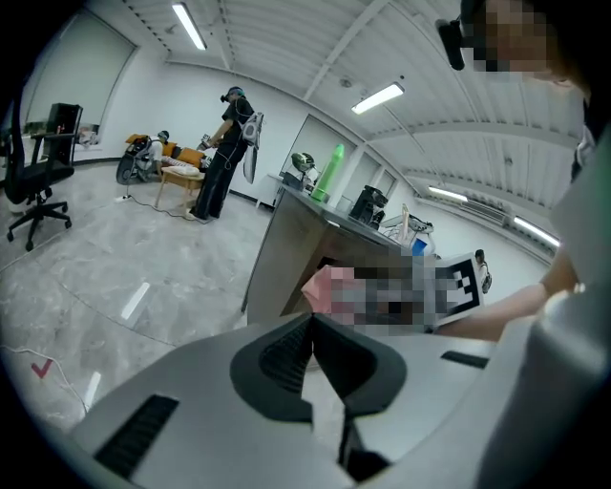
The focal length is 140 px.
Prompt: Compare the depth of pixel (280, 173) and pixel (187, 336); which is closer to the camera?
A) pixel (187, 336)
B) pixel (280, 173)
Response: A

Prompt: depth of pixel (418, 164)
A) 10 ft
B) 18 ft
Response: A

Prompt: I want to know how far pixel (236, 204) is from the camera.
A) 8 ft
B) 14 ft
C) 5 ft
D) 3 ft
Response: A

Prompt: Which is closer to the camera if you compare pixel (332, 227) and pixel (301, 288)?
A) pixel (301, 288)
B) pixel (332, 227)
Response: B

